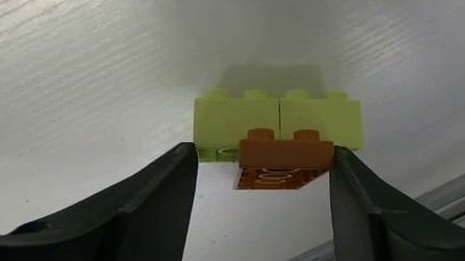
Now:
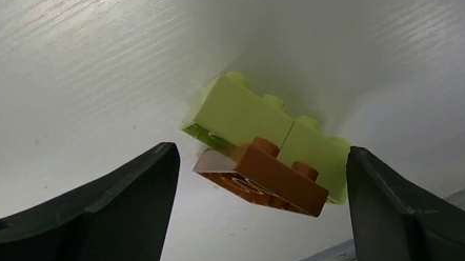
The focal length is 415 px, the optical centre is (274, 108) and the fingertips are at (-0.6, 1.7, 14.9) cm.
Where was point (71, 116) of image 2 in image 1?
[59, 128]
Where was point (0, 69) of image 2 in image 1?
out of view
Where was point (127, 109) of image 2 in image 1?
[117, 122]
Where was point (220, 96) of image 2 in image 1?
[207, 115]
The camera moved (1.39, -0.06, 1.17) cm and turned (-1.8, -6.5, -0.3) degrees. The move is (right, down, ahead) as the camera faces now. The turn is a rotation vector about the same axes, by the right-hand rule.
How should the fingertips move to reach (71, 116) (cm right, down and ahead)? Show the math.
In image 1: (59, 128)
Lens distortion: small
With the camera's turn undone = (59, 128) rotated by (1.8, 6.5, 0.3) degrees = (116, 113)
Shift in x = 116 − 71 = 45 px
Pixels from centre = 116 − 274 = -158 px
Depth = (focal length × move right − pixels from centre × move ahead) ÷ shift = (415 × 1.39 − (-158) × 1.17) ÷ 45 = (576.85 − (-184.86)) ÷ 45 = 761.71 ÷ 45 = 16.9 cm
Right of the camera = (x − centre x) × depth ÷ focal length = (71 − 274) × 16.9 ÷ 415 = -8.3 cm
Down from the camera = (y − centre y) × depth ÷ focal length = (116 − 108) × 16.9 ÷ 415 = 0.3 cm
Offset = (right, down, depth) − fingertips = (-8.3, 0.3, 16.9) − (-0.6, 1.7, 14.9) = (-7.7, -1.4, 2.0) cm
Would the fingertips close on that exact spot? no
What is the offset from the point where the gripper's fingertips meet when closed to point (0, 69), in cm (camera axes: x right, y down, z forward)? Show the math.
In image 1: out of view, so can't triangulate
Estimated depth ≈ 16.2 cm
Right of the camera ≈ -10.9 cm
Down from the camera ≈ -1.5 cm
Offset = (right, down, depth) − fingertips = (-10.9, -1.5, 16.2) − (-0.6, 1.7, 14.9) = (-10.3, -3.2, 1.3) cm
Would the fingertips close on that exact spot? no
